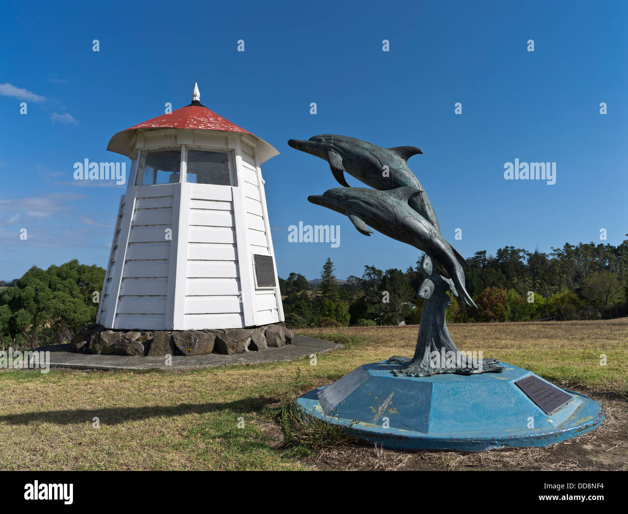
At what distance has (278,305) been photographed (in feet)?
44.5

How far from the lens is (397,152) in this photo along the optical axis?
6.67 metres

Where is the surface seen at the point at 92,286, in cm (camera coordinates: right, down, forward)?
(-1143, 152, 2136)

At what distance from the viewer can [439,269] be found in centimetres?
618

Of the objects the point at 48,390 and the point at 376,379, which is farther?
the point at 48,390

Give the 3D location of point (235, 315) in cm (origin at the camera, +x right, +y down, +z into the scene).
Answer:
(-223, 164, 1168)

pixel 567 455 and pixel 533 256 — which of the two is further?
pixel 533 256

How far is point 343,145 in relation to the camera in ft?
21.5

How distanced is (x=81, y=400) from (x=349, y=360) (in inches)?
248

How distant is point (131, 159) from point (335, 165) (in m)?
9.25

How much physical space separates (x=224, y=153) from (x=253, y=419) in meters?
8.59

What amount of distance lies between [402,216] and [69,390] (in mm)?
7233

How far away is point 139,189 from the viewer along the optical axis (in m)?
12.0

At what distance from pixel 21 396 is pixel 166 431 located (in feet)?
13.7

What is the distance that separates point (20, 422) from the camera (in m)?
6.21

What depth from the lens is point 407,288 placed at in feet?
112

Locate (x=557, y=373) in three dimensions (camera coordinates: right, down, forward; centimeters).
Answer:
(510, 244, 866)

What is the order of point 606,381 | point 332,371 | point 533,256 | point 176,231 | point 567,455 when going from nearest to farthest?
point 567,455 → point 606,381 → point 332,371 → point 176,231 → point 533,256

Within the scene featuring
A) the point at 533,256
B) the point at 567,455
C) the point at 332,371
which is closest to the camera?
the point at 567,455

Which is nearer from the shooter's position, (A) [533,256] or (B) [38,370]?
(B) [38,370]

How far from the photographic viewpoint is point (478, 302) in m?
34.1

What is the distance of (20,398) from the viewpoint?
7742 mm

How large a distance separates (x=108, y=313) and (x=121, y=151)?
530 centimetres
